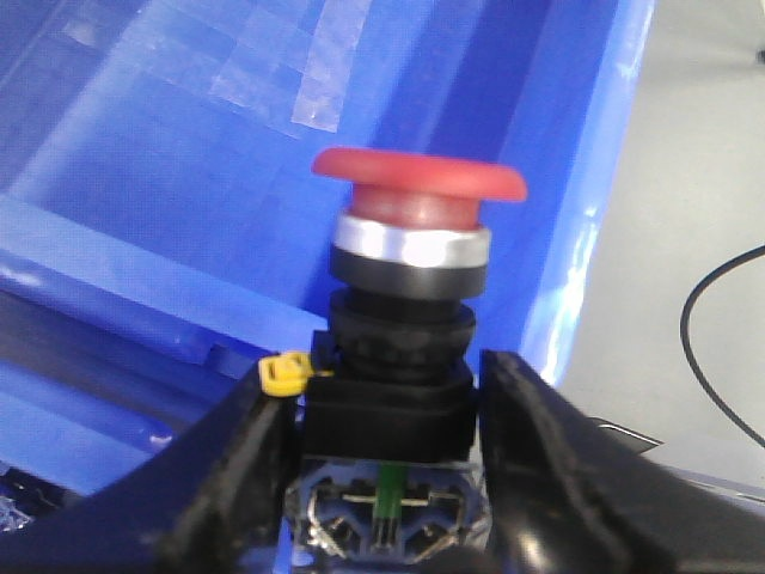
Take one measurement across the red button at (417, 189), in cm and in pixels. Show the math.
Actual size ≈ 1.2 cm
Endpoints: (413, 227), (421, 156)
Size in the image = √((421 - 413)² + (227 - 156)²) = 71 px
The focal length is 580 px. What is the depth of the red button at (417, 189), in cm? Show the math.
Distance from the camera = focal length · actual size / size in the image = 580 · 1.2 / 71 = 9.8 cm
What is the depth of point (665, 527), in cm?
6.2
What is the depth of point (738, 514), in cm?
6.6
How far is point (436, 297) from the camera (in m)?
0.099
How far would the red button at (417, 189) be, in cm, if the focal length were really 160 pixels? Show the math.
Distance from the camera = focal length · actual size / size in the image = 160 · 1.2 / 71 = 2.7 cm
